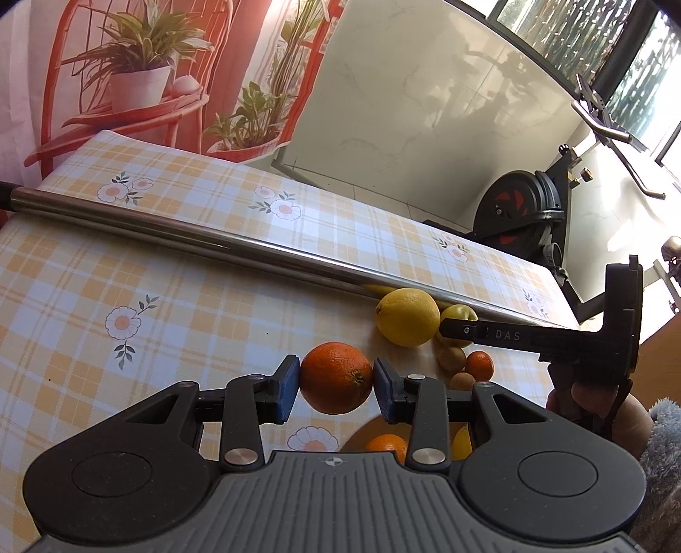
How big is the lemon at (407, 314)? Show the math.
Real size ≈ 5.3 cm
Opposite edges: (407, 288), (407, 346)
Size in pixels = 346 − 288 = 58 px
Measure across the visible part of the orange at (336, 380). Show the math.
Real size ≈ 3.2 cm
Opposite edges: (336, 342), (336, 414)
Size in pixels = 414 − 342 = 72 px
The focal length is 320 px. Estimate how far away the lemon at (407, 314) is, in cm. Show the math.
Distance from the camera = focal length × real size / size in pixels = 320 × 5.3 / 58 = 29.2 cm
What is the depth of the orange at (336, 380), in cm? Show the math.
Distance from the camera = focal length × real size / size in pixels = 320 × 3.2 / 72 = 14.2 cm
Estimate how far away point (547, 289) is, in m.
0.54
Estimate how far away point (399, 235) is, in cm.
43.7
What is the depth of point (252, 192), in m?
0.38
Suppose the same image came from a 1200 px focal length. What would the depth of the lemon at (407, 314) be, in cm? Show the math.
Distance from the camera = focal length × real size / size in pixels = 1200 × 5.3 / 58 = 109.7 cm
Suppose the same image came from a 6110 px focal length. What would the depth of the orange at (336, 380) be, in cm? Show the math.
Distance from the camera = focal length × real size / size in pixels = 6110 × 3.2 / 72 = 271.6 cm
